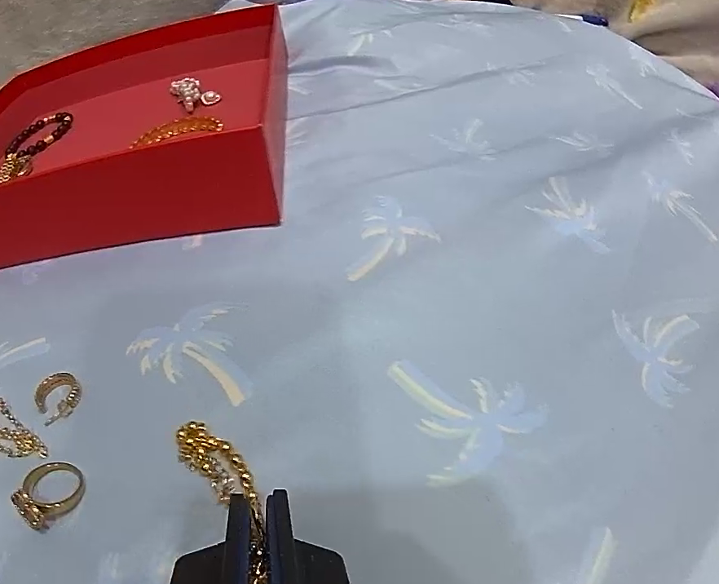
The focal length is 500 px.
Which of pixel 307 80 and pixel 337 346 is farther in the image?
pixel 307 80

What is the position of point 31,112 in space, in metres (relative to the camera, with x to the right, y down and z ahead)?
(-0.285, -0.181, 0.372)

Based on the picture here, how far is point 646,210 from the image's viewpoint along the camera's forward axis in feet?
0.762

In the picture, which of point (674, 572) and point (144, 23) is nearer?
point (674, 572)

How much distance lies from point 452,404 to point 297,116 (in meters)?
0.222

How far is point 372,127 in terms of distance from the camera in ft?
0.951

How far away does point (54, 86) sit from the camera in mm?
367

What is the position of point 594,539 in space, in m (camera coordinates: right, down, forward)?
(0.067, 0.062, 0.114)

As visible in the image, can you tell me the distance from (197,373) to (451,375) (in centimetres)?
8.3

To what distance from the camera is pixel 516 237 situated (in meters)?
0.209

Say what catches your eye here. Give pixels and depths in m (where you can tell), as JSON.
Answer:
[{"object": "gold chain", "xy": [220, 462]}, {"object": "blue cloth", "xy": [500, 294], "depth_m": 0.185}]

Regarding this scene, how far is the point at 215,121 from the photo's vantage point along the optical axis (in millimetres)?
290

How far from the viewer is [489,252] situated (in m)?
0.202

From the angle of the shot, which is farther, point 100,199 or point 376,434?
point 100,199

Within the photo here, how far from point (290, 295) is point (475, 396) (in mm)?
78

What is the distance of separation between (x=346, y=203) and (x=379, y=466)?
13.4cm

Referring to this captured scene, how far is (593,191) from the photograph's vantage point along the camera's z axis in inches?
9.35

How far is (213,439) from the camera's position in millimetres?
141
